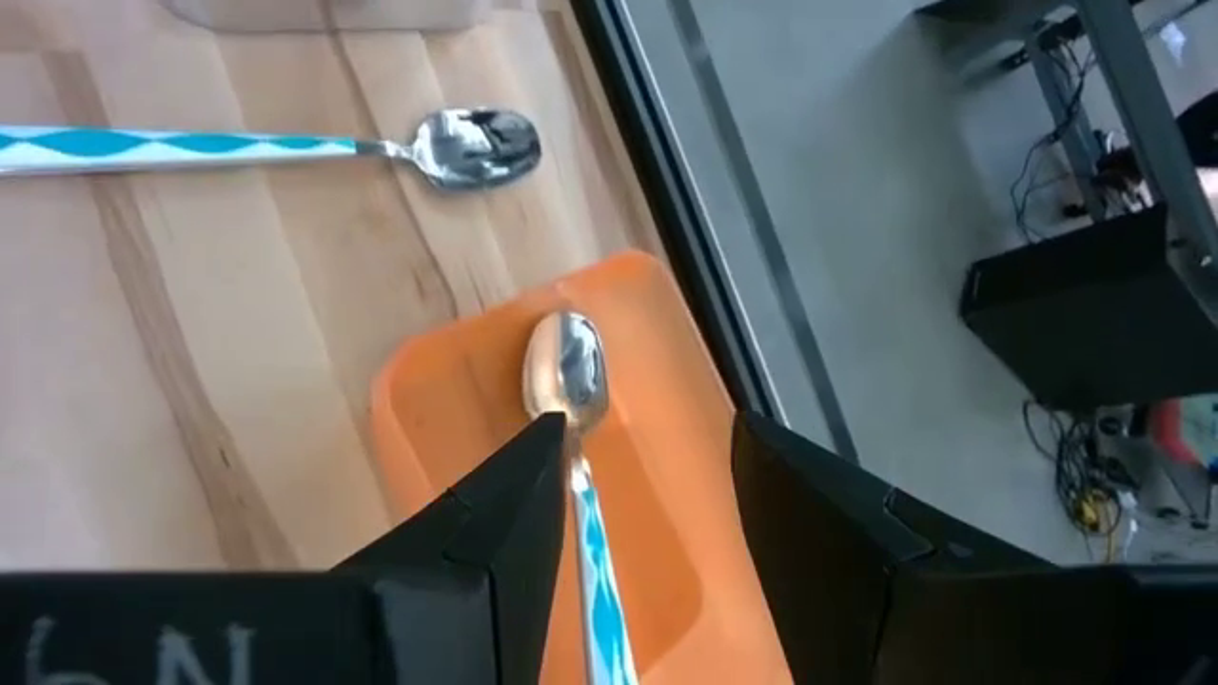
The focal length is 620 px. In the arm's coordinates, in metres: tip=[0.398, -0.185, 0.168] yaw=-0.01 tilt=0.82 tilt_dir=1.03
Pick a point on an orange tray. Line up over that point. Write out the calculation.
Orange tray: at (457, 436)
Going straight down, the gripper lands at: (431, 500)
Gap right in the picture: about 0.009 m
Gap up in the picture: about 0.027 m
Picture right, in the arm's axes = (cos(yaw), sin(yaw)) = (cos(-0.01), sin(-0.01)) = (1.000, -0.010)
Picture up, in the arm's axes = (-sin(yaw), cos(yaw)) = (0.010, 1.000)
Move = gap right * picture right + gap up * picture up = 0.009 * (1.000, -0.010) + 0.027 * (0.010, 1.000) = (0.009, 0.027) m
New position = tip + move = (0.398, -0.185) + (0.009, 0.027) = (0.407, -0.158) m
Length of the move = sqrt(0.009^2 + 0.027^2) = 0.028 m
Lined up before moving (within 0.02 m)? 0.028 >= 0.02, so no
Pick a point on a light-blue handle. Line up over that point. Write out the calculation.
Light-blue handle: at (568, 362)
Going straight down, the gripper lands at: (431, 500)
Gap right in the picture: about 0.048 m
Gap up in the picture: about 0.059 m
Picture right, in the arm's axes = (cos(yaw), sin(yaw)) = (cos(-0.01), sin(-0.01)) = (1.000, -0.010)
Picture up, in the arm's axes = (-sin(yaw), cos(yaw)) = (0.010, 1.000)
Move = gap right * picture right + gap up * picture up = 0.048 * (1.000, -0.010) + 0.059 * (0.010, 1.000) = (0.049, 0.059) m
New position = tip + move = (0.398, -0.185) + (0.049, 0.059) = (0.447, -0.126) m
Length of the move = sqrt(0.049^2 + 0.059^2) = 0.077 m
Lined up before moving (within 0.02 m)? 0.077 >= 0.02, so no
